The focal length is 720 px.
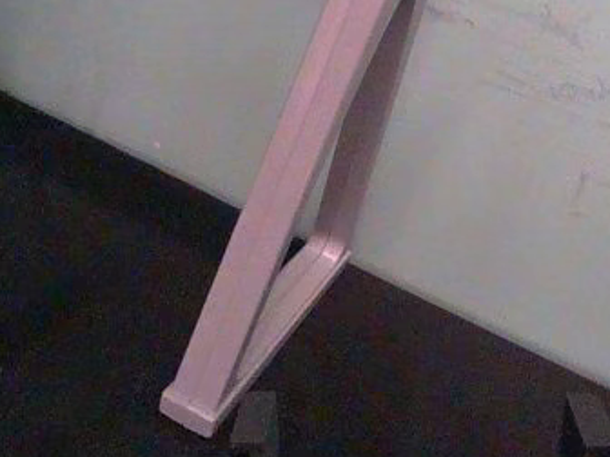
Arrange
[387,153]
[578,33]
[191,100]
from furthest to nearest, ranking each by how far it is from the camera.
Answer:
[191,100] > [387,153] > [578,33]

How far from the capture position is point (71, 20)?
0.471m

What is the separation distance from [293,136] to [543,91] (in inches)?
6.83

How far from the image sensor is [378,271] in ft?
1.494

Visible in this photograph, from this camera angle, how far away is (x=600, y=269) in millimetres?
401

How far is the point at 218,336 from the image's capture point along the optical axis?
0.974 feet

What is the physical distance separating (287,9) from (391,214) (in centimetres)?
13.7

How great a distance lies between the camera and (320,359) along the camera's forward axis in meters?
0.368

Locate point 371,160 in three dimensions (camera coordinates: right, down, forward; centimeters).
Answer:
(3.6, -3.7, 38.0)

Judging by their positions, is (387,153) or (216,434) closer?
(216,434)

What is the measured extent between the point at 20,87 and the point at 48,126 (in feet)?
0.138

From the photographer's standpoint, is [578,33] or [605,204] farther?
[605,204]

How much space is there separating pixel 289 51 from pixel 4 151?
0.181 meters

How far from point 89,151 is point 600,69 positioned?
317mm

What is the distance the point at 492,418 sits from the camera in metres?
0.368

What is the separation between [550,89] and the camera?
1.222 feet

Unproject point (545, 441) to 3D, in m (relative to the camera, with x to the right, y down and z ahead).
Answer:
(0.124, 0.110, 0.363)

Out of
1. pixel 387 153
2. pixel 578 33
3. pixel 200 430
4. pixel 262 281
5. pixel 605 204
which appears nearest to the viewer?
pixel 262 281

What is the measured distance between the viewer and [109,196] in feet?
1.436

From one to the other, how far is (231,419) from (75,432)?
63 mm

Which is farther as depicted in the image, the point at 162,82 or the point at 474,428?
the point at 162,82

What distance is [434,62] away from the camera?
0.389 m

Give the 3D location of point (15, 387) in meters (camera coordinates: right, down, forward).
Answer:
(-0.115, 0.063, 0.305)
